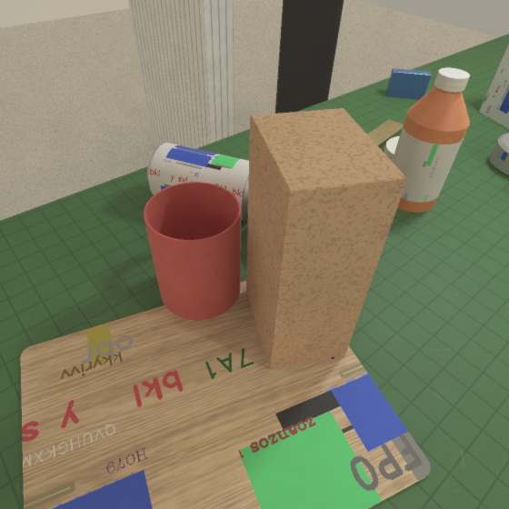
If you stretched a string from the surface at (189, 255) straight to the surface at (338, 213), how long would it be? about 0.127 metres
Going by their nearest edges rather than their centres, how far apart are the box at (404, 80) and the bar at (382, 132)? about 0.117 metres
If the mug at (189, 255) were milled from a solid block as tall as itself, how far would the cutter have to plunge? about 0.091 metres
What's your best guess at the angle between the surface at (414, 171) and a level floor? about 90 deg
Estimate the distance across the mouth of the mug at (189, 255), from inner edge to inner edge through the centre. about 0.073 metres
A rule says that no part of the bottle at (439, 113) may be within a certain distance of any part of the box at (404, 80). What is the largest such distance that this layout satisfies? about 0.282 metres
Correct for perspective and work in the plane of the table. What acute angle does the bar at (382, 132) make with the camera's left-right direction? about 48 deg
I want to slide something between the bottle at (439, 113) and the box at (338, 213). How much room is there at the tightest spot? about 0.173 metres
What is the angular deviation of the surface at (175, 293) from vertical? about 0 deg
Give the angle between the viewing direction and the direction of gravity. about 46 deg
